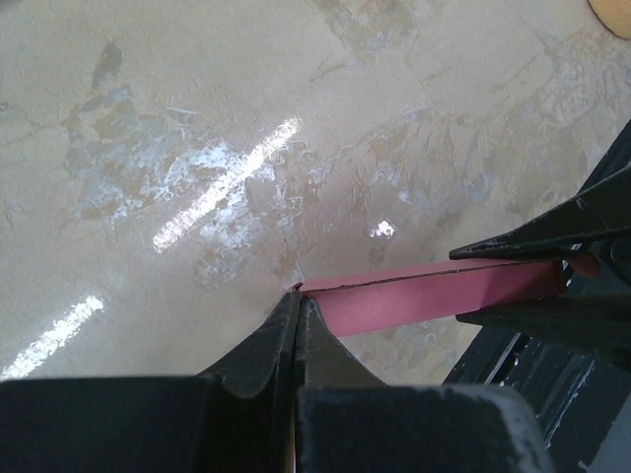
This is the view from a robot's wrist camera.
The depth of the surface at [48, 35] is 23.8 cm.
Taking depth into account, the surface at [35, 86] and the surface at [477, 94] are 33.1 cm apart.
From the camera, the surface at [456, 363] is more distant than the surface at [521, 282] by 12.7 cm.
